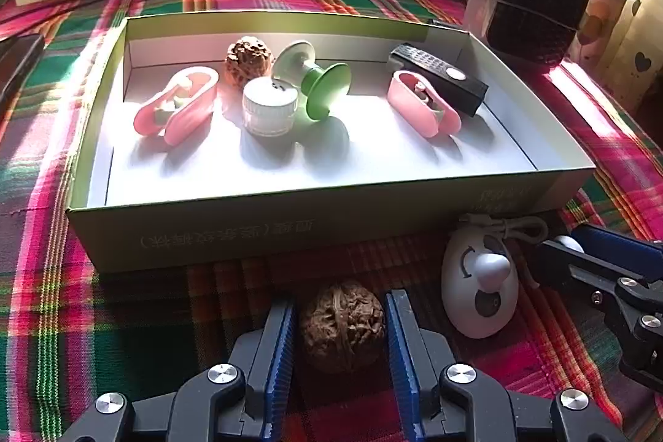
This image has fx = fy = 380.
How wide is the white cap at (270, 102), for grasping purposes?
About 26 mm
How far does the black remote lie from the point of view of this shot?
About 219 mm
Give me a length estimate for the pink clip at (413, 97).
About 48 mm
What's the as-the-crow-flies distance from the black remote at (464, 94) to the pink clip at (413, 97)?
About 39 mm
